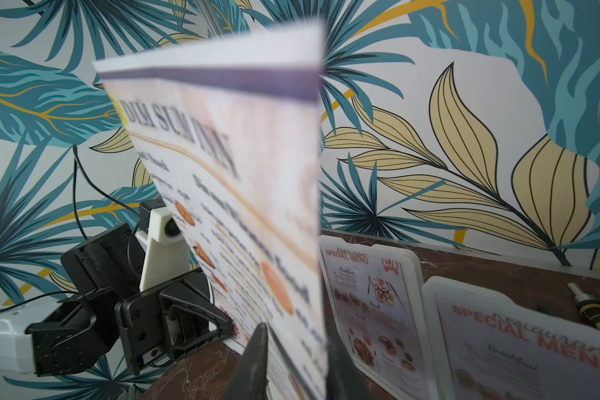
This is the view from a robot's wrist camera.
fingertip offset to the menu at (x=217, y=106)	Left by 1 inch, up by 3 inches and back by 0 inches.
